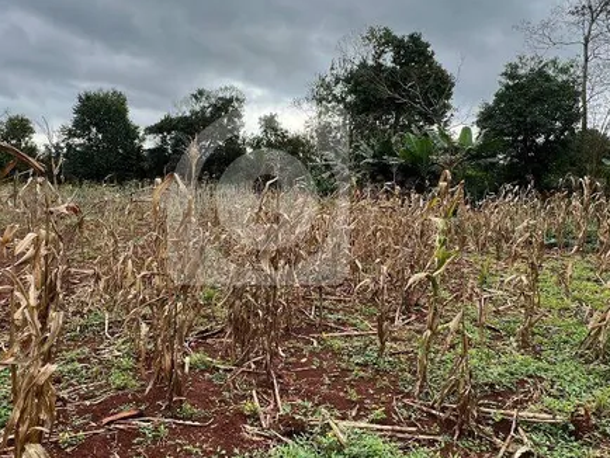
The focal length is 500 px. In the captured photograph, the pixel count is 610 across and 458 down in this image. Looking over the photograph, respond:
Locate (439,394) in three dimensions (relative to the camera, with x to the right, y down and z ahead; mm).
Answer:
(556, 697, 2280)

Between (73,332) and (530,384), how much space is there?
2.49 meters

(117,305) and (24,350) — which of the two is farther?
(117,305)

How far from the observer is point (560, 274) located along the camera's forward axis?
15.7 ft

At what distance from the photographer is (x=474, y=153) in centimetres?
1372

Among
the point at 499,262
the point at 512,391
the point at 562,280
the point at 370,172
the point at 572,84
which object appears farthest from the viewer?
the point at 572,84

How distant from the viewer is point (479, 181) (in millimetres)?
13421

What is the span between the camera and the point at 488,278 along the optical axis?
515 centimetres

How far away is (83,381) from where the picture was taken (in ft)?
7.61

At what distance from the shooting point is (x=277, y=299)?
2.62 metres

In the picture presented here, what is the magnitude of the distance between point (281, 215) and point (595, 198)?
583 cm

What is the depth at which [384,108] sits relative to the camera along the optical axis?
20.5m

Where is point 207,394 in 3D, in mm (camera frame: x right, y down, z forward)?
(-455, 739, 2301)

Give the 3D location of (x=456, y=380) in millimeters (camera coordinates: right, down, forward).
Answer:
(602, 610, 2188)

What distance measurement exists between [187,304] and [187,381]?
42 cm

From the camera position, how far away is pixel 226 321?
9.87ft

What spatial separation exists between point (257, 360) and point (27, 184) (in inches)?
60.3

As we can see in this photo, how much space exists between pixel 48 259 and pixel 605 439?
7.32ft

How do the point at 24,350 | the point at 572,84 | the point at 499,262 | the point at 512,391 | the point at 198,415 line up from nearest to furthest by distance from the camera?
1. the point at 24,350
2. the point at 198,415
3. the point at 512,391
4. the point at 499,262
5. the point at 572,84

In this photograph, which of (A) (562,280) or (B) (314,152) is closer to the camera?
(A) (562,280)

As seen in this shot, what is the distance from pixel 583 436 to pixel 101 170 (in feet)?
72.7

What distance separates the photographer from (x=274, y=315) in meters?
2.57

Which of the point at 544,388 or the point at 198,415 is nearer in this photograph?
the point at 198,415
